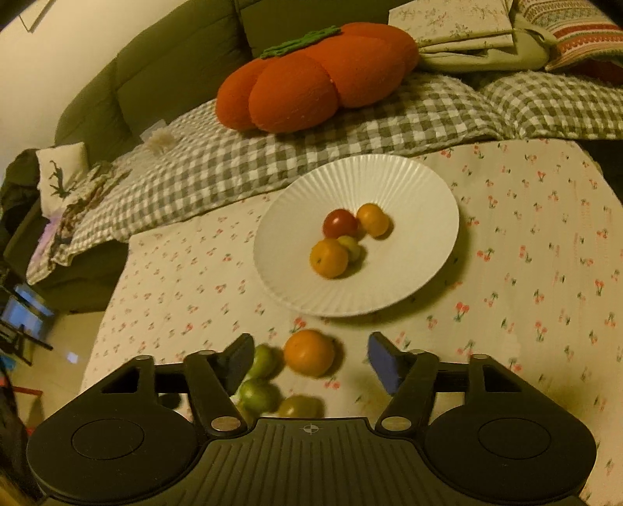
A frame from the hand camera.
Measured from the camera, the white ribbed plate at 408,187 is 0.29 m away.
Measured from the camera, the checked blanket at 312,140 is 0.39 m away.
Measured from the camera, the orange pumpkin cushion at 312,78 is 0.32 m away.
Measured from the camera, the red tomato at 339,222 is 0.29 m away.
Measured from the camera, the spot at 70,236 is 0.66 m away.
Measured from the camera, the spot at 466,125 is 0.31 m away.
